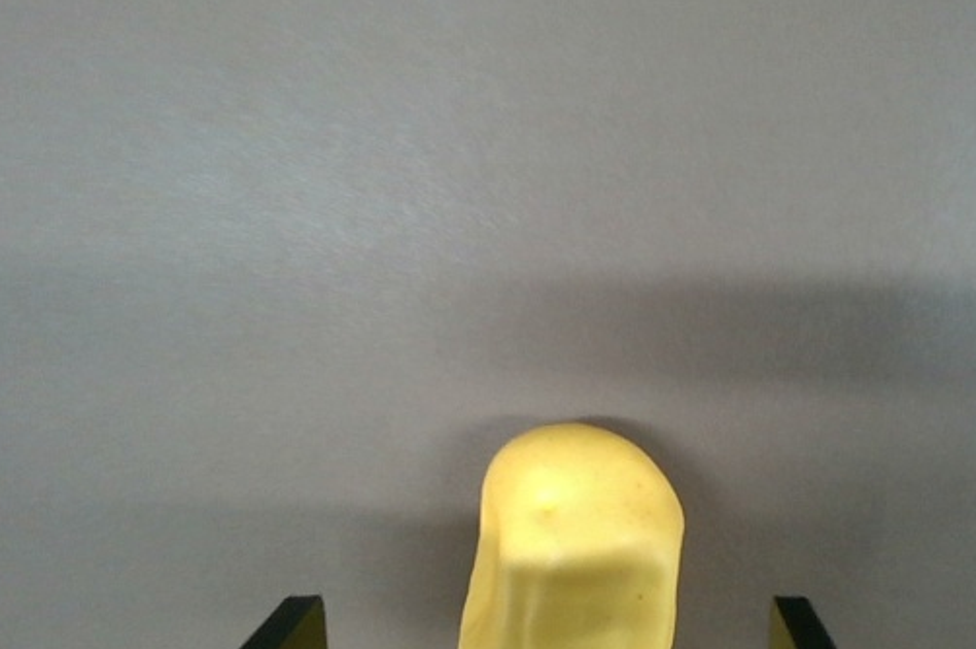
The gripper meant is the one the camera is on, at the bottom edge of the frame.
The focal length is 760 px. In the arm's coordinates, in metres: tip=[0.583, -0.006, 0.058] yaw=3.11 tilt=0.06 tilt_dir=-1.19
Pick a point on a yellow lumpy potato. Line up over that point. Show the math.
Yellow lumpy potato: at (572, 605)
Going straight down, the gripper lands at: (551, 638)
Error right in the picture ≈ 0.005 m
Error up in the picture ≈ 0.007 m
Picture right, in the arm's axes = (cos(yaw), sin(yaw)) = (cos(3.11), sin(3.11)) = (-1.000, 0.032)
Picture up, in the arm's axes = (-sin(yaw), cos(yaw)) = (-0.032, -1.000)
Move = error right · picture right + error up · picture up = 0.005 · (-1.000, 0.032) + 0.007 · (-0.032, -1.000) = (-0.005, -0.007) m
Goal = tip + move = (0.583, -0.006) + (-0.005, -0.007) = (0.578, -0.013) m
Length of the move = √((-0.005)² + (-0.007)²) = 0.009 m
Lined up already (within 0.02 m)? 0.009 < 0.02, so yes
